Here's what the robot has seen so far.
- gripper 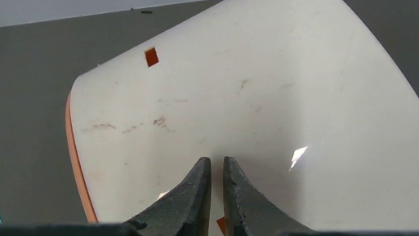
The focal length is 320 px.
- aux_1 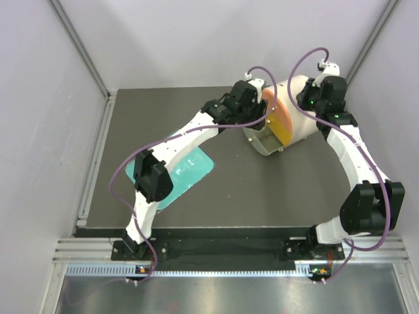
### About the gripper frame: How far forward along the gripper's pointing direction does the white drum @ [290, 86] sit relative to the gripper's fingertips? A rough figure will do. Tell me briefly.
Looks like 3 centimeters.

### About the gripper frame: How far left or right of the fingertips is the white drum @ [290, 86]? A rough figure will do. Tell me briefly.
Approximately 3 centimeters right.

